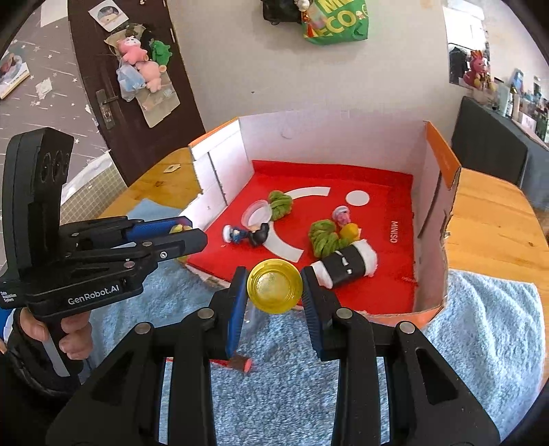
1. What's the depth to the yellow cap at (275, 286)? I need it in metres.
0.112
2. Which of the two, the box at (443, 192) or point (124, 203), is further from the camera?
point (124, 203)
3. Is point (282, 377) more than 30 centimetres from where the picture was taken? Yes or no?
no
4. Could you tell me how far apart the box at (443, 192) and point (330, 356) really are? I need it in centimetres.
17.0
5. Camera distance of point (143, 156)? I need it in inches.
45.4
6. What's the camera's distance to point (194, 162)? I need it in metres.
0.250
